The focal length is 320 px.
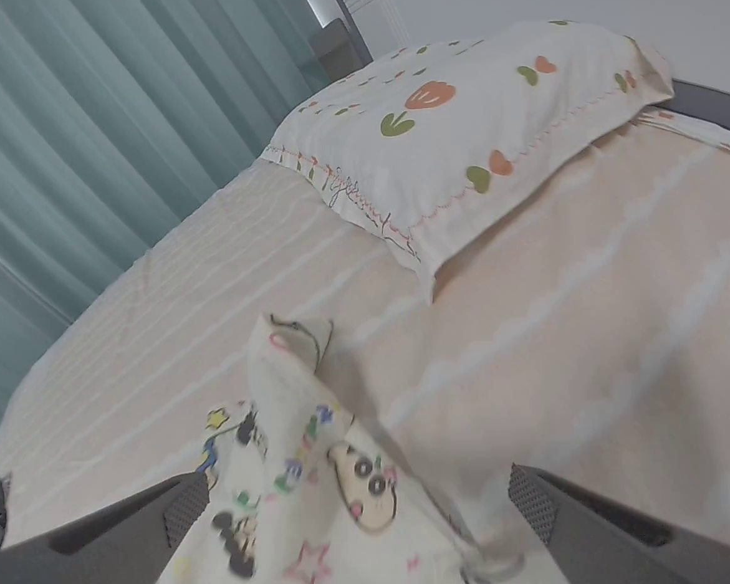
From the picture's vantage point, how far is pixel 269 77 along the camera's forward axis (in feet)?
3.728

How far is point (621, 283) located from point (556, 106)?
7.19 inches

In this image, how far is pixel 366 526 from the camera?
148mm

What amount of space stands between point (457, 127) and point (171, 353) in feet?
1.383

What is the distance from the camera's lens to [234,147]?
1.197m

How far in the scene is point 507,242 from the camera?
0.249m

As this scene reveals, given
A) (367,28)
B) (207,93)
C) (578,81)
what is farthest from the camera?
(207,93)

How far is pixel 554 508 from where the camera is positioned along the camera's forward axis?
6.5cm

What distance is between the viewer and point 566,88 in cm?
25.3

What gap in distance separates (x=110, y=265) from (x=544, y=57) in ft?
5.129

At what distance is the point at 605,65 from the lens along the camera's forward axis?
0.255m

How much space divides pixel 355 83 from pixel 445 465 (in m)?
0.678

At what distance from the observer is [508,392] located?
0.560 feet

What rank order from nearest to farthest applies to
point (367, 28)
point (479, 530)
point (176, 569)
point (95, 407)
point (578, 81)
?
1. point (479, 530)
2. point (176, 569)
3. point (578, 81)
4. point (95, 407)
5. point (367, 28)

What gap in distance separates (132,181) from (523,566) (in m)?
1.484

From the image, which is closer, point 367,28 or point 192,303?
point 192,303

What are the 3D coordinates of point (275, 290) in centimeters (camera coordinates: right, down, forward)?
(-10.1, -0.3, 35.9)

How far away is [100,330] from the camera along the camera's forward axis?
663 millimetres

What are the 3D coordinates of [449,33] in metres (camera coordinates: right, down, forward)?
(0.172, -0.517, 0.540)

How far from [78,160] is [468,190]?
4.655 feet

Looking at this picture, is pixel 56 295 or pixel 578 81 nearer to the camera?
pixel 578 81

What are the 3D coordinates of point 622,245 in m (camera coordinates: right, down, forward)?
(0.185, -0.036, 0.197)

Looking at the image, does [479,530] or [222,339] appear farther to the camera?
[222,339]
